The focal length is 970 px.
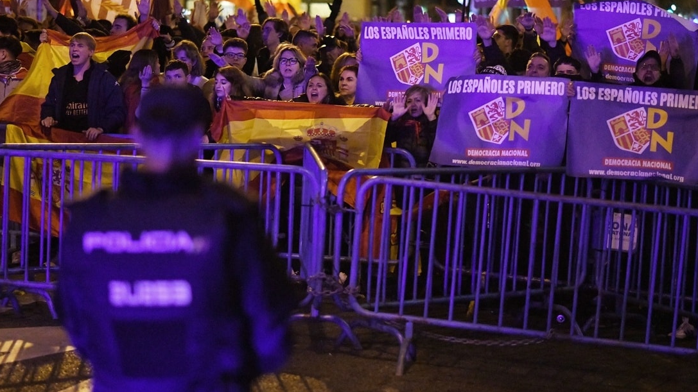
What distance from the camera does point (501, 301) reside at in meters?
6.41

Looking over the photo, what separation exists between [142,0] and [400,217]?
5.79 metres

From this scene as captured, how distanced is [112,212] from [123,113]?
6295 mm

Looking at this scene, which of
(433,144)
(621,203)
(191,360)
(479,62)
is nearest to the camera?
(191,360)

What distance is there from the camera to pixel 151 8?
17.2m

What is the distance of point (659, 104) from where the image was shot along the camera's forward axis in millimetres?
7454

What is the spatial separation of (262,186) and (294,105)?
85cm

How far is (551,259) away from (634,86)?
1.47 m

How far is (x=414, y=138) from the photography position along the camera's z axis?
834 centimetres

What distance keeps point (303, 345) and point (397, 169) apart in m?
1.39

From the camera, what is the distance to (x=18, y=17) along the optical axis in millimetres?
13180

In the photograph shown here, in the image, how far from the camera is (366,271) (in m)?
7.79

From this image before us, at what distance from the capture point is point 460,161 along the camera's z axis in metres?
7.67

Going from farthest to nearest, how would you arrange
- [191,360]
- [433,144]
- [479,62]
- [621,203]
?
[479,62], [433,144], [621,203], [191,360]

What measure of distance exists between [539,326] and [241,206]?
16.7 feet

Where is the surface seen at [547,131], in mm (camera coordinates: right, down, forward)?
(1556, -509, 7615)

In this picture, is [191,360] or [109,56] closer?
[191,360]

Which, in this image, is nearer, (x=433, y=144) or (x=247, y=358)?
(x=247, y=358)

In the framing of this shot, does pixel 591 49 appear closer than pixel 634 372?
No

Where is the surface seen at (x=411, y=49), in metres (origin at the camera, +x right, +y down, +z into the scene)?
(0.58, -1.37, 9.01)

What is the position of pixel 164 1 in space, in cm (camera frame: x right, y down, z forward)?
(-335, -354, 1763)

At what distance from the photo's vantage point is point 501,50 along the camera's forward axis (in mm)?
10536

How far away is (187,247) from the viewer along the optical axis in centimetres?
278
